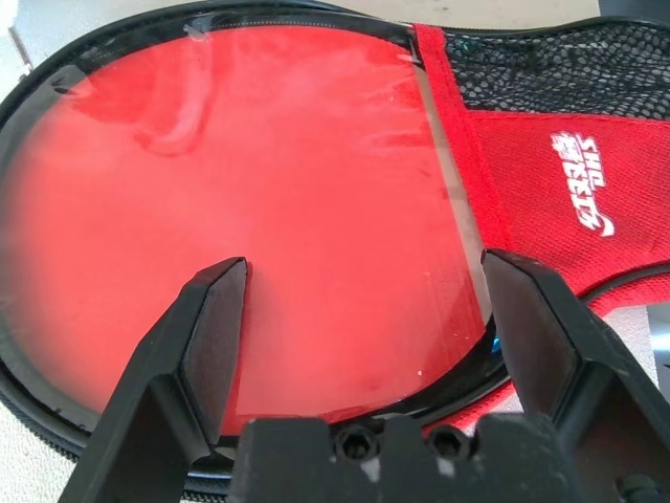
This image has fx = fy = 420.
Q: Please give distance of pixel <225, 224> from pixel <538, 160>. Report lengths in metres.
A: approx. 0.116 meters
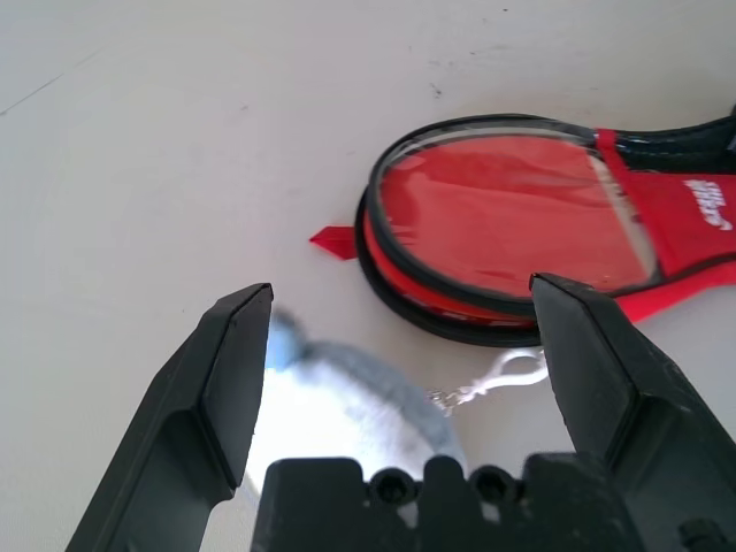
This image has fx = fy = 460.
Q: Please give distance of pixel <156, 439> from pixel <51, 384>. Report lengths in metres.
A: approx. 0.231 meters
